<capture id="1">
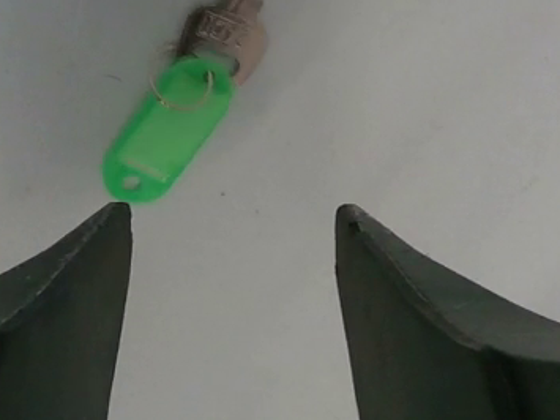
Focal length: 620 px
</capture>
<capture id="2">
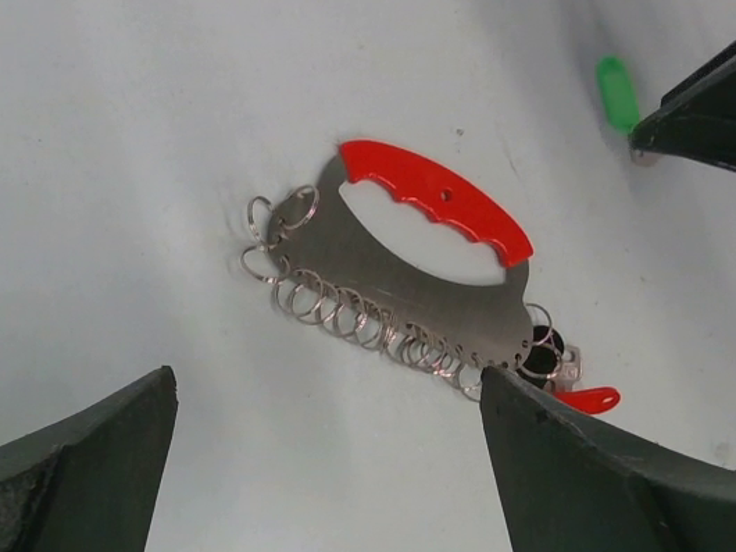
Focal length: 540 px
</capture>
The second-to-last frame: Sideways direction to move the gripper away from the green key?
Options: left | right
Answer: right
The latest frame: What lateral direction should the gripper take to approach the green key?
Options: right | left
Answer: right
